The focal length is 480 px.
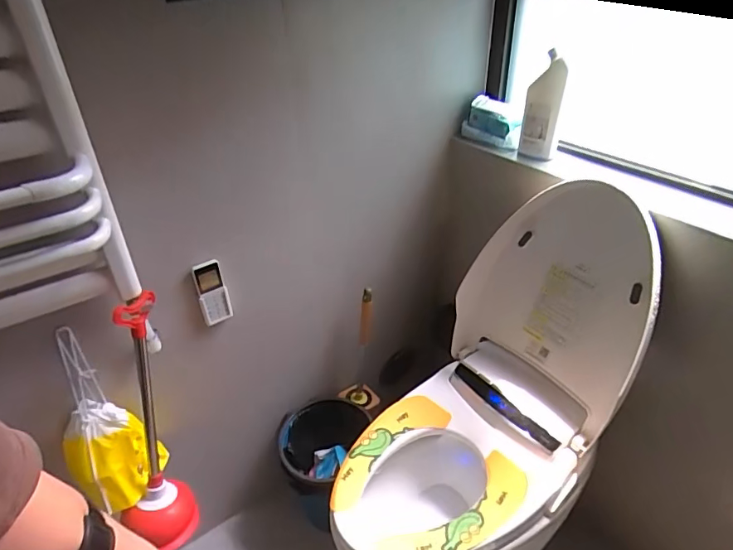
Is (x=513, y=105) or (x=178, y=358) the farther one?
(x=513, y=105)

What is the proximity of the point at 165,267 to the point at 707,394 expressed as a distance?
1205mm

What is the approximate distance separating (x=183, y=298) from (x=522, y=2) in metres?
0.989

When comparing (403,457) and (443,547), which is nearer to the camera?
(443,547)

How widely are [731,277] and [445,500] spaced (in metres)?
0.806

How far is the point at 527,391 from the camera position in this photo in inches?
42.46

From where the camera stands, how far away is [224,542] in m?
1.298

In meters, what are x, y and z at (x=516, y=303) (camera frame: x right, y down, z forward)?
(0.340, 0.065, 1.100)

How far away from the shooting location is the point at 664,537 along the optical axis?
1.152 meters

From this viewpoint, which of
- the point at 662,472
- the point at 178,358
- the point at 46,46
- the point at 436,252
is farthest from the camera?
the point at 436,252

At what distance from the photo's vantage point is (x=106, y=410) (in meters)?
0.933

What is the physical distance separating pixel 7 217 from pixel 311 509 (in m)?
1.062

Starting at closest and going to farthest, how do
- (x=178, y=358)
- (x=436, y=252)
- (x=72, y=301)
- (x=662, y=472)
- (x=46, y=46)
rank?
(x=46, y=46), (x=72, y=301), (x=178, y=358), (x=662, y=472), (x=436, y=252)

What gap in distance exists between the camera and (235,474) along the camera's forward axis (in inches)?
52.39

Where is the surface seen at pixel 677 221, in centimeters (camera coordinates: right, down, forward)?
(56.0, -9.6, 87.3)

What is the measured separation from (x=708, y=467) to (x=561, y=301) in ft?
1.787

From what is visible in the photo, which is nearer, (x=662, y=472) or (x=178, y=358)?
(x=178, y=358)

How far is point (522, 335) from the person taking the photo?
3.579 ft

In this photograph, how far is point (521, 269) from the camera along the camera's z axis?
1.072 meters

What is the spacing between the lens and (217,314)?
102.0 cm

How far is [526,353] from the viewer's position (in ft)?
3.547

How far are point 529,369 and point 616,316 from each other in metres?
0.227

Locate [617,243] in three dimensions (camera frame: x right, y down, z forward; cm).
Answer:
(48.5, -6.0, 93.5)
